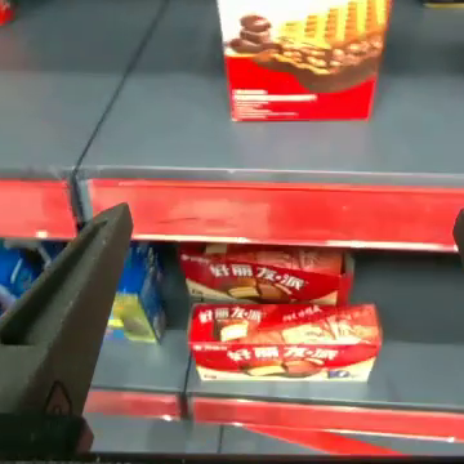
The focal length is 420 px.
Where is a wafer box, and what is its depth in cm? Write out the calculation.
Position in the image: (300, 45)
Endpoints: (224, 60), (380, 60)
Size in the image = 380 - 224 = 156 px
True size: about 10.0 cm
Depth = focal length * true size / size in the image = 420 * 10.0 / 156 = 26.9 cm
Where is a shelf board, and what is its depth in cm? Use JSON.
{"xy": [221, 181], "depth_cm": 27.9}
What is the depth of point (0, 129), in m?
0.315
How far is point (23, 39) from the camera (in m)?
0.411
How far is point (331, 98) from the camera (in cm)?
29.2
